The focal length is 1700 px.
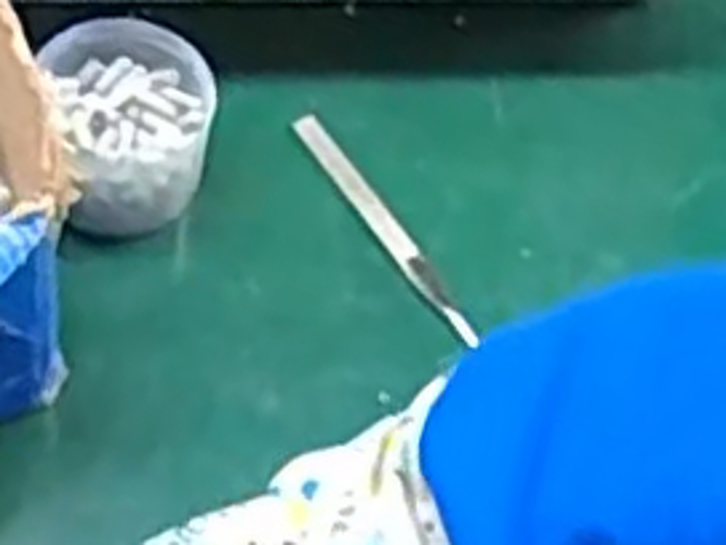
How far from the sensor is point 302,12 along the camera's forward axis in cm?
68.2

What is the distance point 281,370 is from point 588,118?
16.7 centimetres

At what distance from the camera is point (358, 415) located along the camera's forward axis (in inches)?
23.18

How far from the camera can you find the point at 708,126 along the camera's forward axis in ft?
2.225

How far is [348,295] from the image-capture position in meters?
0.616

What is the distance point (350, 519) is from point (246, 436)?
11.13 inches

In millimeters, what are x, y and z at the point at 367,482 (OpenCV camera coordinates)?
(1, 38, 312)

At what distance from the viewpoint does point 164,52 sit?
611 millimetres

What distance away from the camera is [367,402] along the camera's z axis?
593 millimetres

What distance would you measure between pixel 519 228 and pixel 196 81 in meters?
0.133

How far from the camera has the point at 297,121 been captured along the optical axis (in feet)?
2.130

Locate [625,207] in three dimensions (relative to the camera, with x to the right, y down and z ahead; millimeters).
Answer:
(100, -25, 654)

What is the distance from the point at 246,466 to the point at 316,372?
0.140 ft

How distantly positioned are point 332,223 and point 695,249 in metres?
0.140

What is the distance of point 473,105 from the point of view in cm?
66.4

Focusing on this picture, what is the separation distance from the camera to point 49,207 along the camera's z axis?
0.488m

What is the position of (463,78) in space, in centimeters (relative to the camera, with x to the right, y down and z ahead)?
(4.0, -7.7, 67.6)

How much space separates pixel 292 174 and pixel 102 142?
0.262 feet
